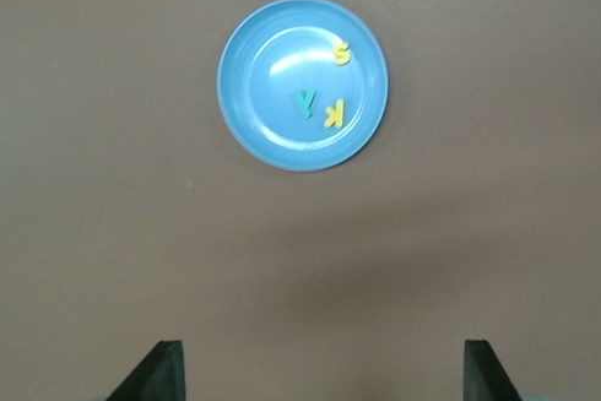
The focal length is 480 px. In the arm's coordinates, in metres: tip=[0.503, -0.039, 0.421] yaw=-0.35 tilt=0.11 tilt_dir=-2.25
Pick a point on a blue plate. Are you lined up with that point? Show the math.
Blue plate: pixel (267, 106)
Going straight down, the gripper lands at: (359, 156)
Offset right in the image ≈ -0.108 m
Offset up in the image ≈ 0.064 m
Image right, in the arm's axes = (cos(yaw), sin(yaw)) = (cos(-0.35), sin(-0.35)) = (0.939, -0.343)
Image up, in the arm's axes = (-sin(yaw), cos(yaw)) = (0.343, 0.939)
Move = offset right × image right + offset up × image up = -0.108 × (0.939, -0.343) + 0.064 × (0.343, 0.939) = (-0.079, 0.097) m
New position = tip + move = (0.503, -0.039) + (-0.079, 0.097) = (0.424, 0.058) m
Distance to move = √((-0.079)² + 0.097²) = 0.125 m
Lined up (within 0.02 m)? 0.125 ≥ 0.02, so no
